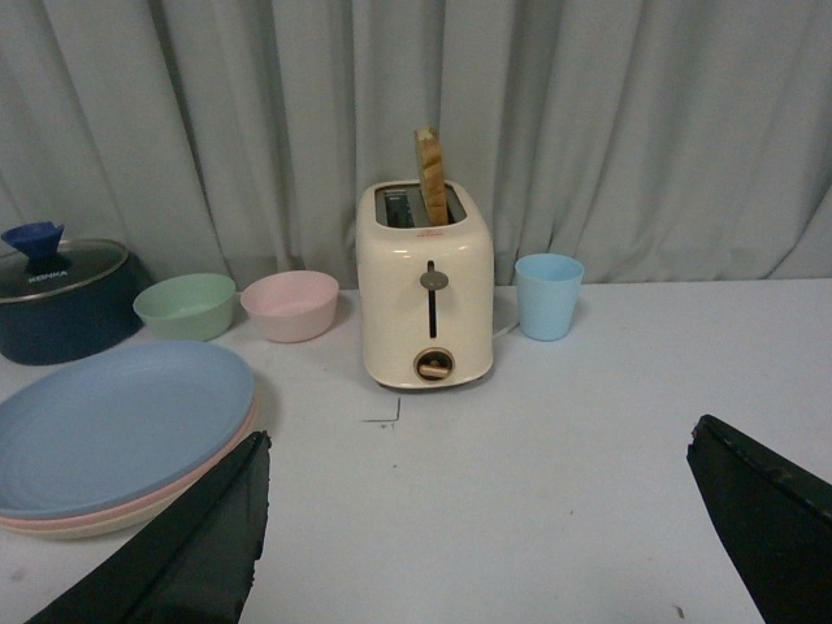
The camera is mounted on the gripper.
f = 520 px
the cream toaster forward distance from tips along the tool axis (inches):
12.6
